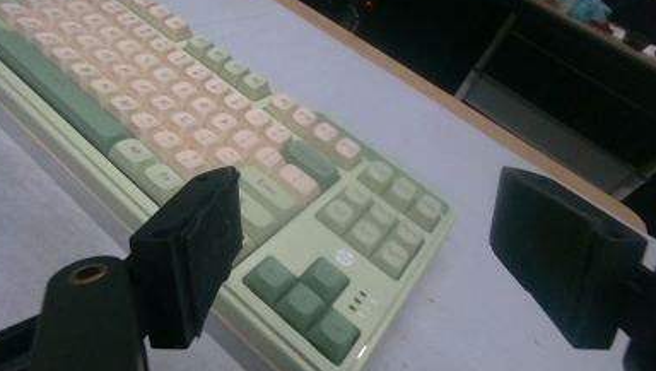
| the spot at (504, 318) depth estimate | 23.8 centimeters |
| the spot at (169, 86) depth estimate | 24.4 centimeters |
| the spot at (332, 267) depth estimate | 18.4 centimeters |
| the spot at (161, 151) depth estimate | 20.2 centimeters |
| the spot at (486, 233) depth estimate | 29.6 centimeters |
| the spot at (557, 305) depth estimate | 7.6 centimeters |
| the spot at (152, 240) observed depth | 6.4 centimeters |
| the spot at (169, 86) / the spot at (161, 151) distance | 6.4 centimeters |
